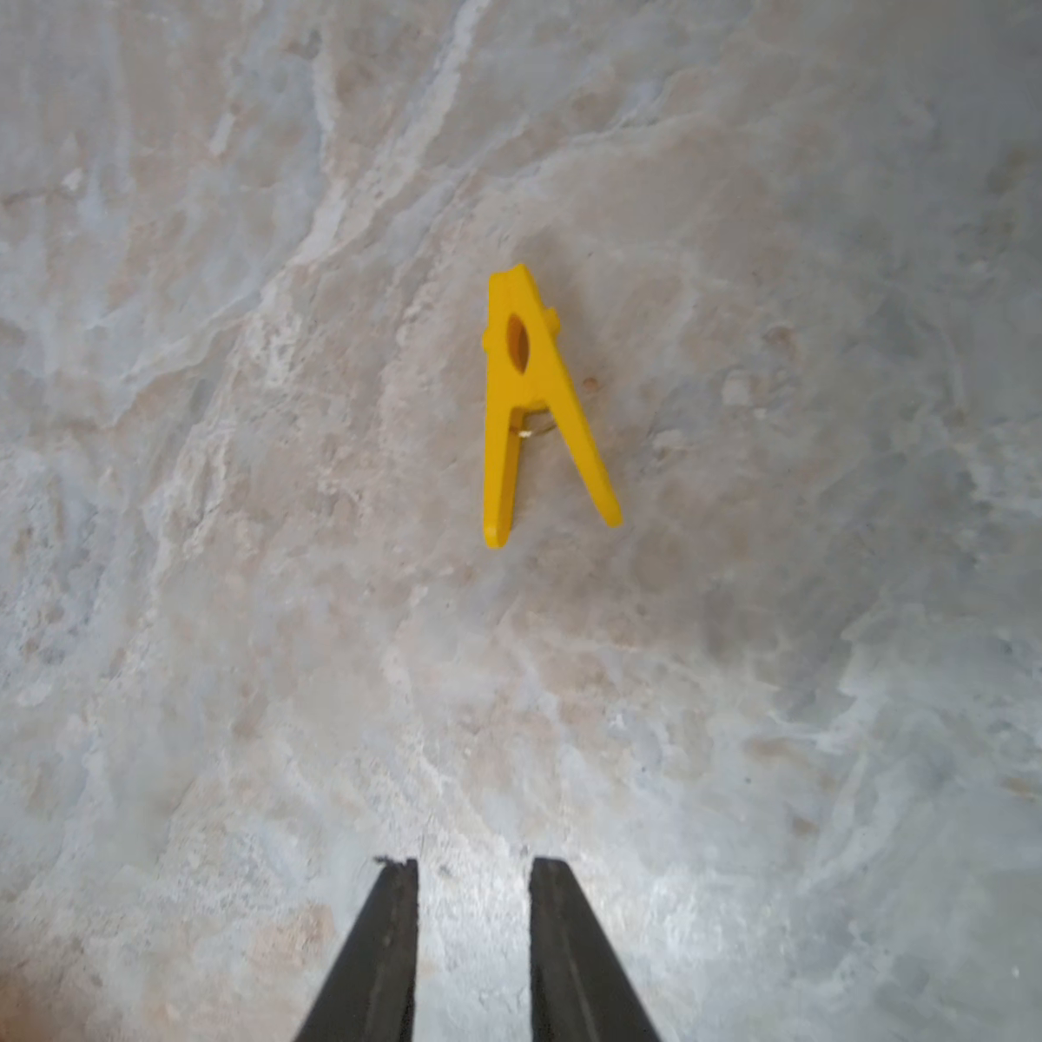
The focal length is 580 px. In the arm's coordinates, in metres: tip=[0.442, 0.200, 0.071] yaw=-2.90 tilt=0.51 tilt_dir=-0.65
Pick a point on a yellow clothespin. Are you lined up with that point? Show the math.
Yellow clothespin: pixel (529, 385)
Going straight down, the gripper lands at: (547, 755)
Offset right in the image: about -0.002 m
Offset up in the image: about 0.082 m
Image right, in the arm's axes = (cos(yaw), sin(yaw)) = (cos(-2.90), sin(-2.90)) = (-0.971, -0.239)
Image up, in the arm's axes = (-sin(yaw), cos(yaw)) = (0.239, -0.971)
Move = offset right * image right + offset up * image up = -0.002 * (-0.971, -0.239) + 0.082 * (0.239, -0.971) = (0.022, -0.079) m
Goal = tip + move = (0.442, 0.200) + (0.022, -0.079) = (0.464, 0.121) m
Distance to move = sqrt(0.022^2 + (-0.079)^2) = 0.082 m
Lined up (within 0.02 m)? 0.082 >= 0.02, so no
